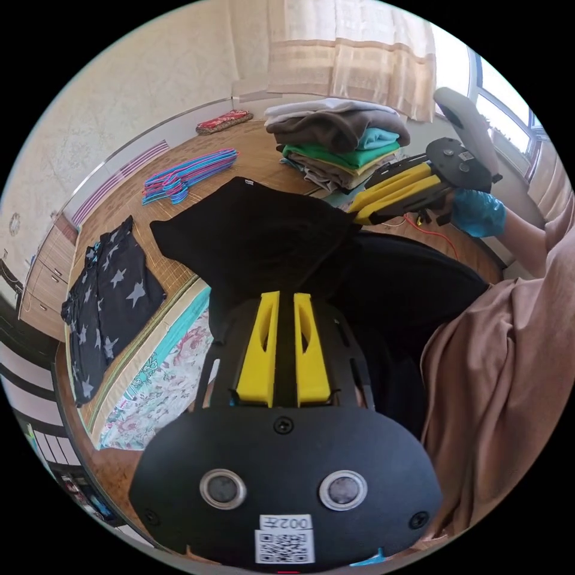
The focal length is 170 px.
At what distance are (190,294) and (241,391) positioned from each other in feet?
0.833

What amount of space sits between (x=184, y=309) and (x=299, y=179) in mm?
445

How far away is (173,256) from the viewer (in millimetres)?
284

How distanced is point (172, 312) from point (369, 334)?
30.3 centimetres

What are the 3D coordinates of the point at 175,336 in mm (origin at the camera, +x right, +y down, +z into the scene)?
(-198, 78, 249)

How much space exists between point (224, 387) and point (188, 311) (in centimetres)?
24.1

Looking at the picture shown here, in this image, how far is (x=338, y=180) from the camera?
1.136ft

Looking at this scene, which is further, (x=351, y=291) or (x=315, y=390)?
(x=351, y=291)

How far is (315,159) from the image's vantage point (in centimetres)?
33.6

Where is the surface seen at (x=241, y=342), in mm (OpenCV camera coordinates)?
(-25, 26, 82)

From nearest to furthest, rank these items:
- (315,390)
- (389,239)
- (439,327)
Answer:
1. (315,390)
2. (439,327)
3. (389,239)

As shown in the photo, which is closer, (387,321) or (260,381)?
(260,381)

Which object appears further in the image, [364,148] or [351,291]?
[364,148]

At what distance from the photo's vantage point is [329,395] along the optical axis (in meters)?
0.061

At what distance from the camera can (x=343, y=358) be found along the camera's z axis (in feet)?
0.242

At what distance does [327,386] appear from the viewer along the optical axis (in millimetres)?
63

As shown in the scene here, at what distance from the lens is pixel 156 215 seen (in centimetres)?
41.7

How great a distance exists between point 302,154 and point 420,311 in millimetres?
434

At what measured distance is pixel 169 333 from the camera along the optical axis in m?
0.241

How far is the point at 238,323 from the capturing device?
0.093m

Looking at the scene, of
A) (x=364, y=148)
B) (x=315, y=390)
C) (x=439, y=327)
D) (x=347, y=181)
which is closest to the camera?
(x=315, y=390)

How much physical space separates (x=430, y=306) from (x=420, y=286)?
0.089 ft

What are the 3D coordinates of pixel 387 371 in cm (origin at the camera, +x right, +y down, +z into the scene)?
(9.7, 7.9, 14.1)
